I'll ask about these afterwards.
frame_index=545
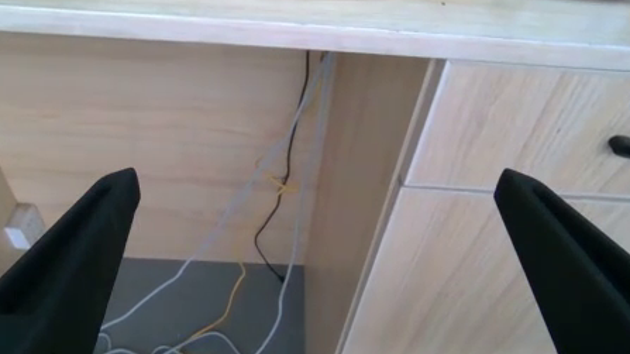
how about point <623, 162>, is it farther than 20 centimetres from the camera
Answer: Yes
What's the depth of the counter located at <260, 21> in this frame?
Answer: I'd say 31.4 centimetres.
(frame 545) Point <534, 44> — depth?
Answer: Maybe 33.5 centimetres.
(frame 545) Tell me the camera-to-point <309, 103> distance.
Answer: Close to 92.6 centimetres.
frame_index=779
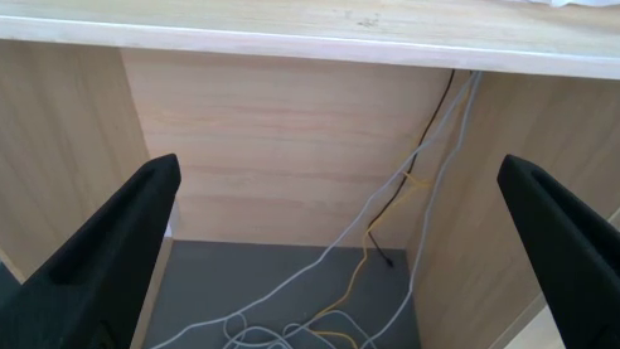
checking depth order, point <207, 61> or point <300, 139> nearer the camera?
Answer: Point <207, 61> is closer.
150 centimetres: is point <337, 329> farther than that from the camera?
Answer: No
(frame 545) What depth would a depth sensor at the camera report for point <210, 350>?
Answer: 110.4 centimetres.
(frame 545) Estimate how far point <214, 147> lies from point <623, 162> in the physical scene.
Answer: 76.7 centimetres or so.
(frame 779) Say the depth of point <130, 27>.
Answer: Point <130, 27> sits about 29.2 centimetres away.
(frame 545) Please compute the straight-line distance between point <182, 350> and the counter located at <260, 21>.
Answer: I get 98.9 centimetres.
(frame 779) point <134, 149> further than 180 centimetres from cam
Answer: No
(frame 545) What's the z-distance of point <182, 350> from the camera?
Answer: Roughly 109.7 centimetres.
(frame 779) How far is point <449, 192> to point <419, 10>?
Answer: It's about 69.6 centimetres.
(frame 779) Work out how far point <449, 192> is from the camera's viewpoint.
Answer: Point <449, 192> sits about 97.7 centimetres away.
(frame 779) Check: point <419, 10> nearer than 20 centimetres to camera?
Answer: No
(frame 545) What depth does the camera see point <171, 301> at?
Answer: About 117.4 centimetres.
